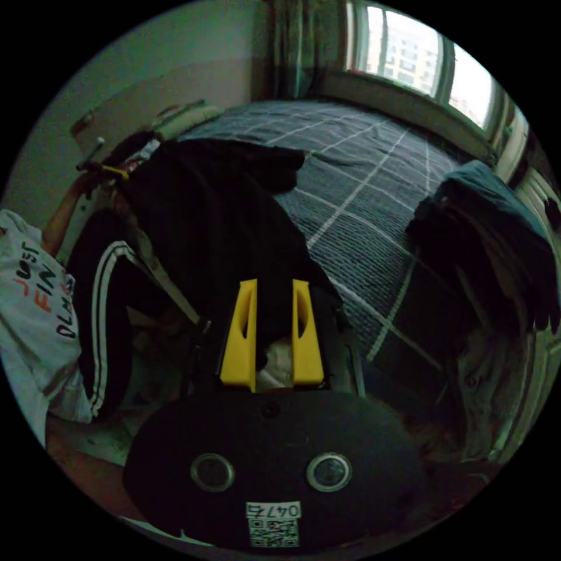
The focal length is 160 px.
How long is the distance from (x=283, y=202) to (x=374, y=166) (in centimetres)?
40.2

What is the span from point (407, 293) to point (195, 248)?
1.411 ft

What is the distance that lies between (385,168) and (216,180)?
577 millimetres

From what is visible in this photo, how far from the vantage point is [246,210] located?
33.8 cm

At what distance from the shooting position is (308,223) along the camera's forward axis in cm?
32.6

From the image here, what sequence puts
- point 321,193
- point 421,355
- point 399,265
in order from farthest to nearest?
point 321,193 > point 399,265 > point 421,355

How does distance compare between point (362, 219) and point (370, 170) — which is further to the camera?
point (370, 170)

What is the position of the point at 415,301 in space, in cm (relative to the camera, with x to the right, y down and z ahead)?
(25.9, 3.3, 25.7)

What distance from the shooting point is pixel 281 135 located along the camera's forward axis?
52.4cm

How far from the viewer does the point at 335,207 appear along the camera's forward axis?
34.6cm

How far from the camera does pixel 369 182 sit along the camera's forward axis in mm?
393

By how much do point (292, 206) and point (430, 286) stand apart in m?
0.352

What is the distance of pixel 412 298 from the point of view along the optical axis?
26.0 cm

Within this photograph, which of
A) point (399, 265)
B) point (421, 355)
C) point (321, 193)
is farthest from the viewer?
point (321, 193)

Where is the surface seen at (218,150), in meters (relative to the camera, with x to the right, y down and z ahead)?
(-0.232, -0.488, 0.456)

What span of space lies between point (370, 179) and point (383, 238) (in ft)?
0.786

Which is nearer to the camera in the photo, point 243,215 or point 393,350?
point 393,350

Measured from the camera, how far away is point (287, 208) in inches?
13.60

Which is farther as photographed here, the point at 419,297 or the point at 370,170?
the point at 370,170

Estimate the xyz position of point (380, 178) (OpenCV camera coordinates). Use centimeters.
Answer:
(31.6, -33.7, 40.7)

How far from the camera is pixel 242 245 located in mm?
302

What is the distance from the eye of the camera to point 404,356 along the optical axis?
8.77 inches

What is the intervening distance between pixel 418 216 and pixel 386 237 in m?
0.102
